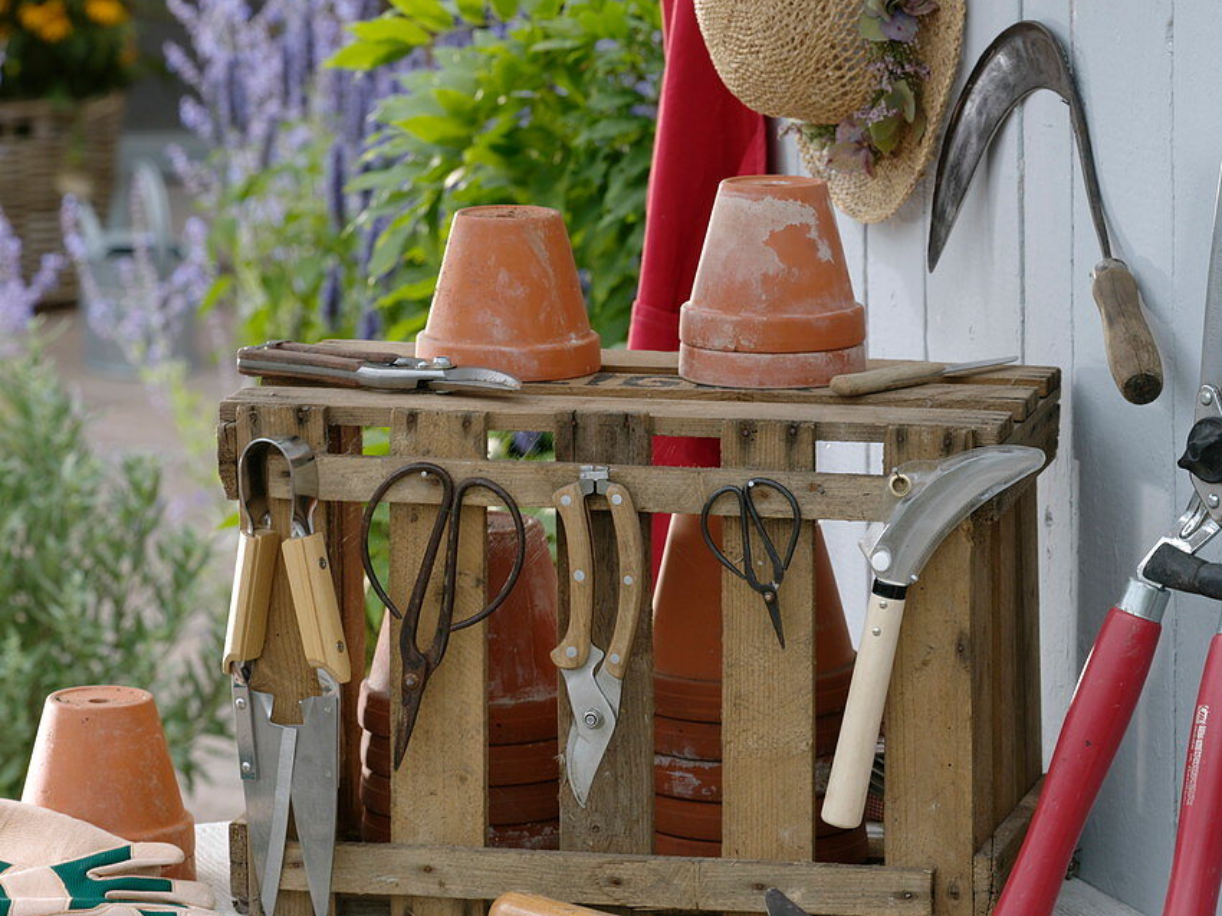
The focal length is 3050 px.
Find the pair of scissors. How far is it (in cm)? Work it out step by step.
Position in the image: (420, 584)
Opposite edges: (397, 765), (447, 470)
Apparent size = sqrt((447 - 397)^2 + (765 - 470)^2) = 299 px
Physical size ≈ 17.6 cm
Distance = focal length * physical size / apparent size = 3050 * 17.6 / 299 = 179.5 cm
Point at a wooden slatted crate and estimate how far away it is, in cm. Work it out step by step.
Position in the image: (762, 679)
Opposite edges: (275, 610), (1034, 692)
Apparent size = sqrt((1034 - 275)^2 + (692 - 610)^2) = 763 px
Physical size ≈ 45.1 cm
Distance = focal length * physical size / apparent size = 3050 * 45.1 / 763 = 180.3 cm
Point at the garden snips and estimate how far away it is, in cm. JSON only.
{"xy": [1149, 604], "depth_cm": 172.0}
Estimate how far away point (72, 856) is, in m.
1.835
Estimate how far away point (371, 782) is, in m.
1.893
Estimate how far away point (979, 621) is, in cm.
178.2
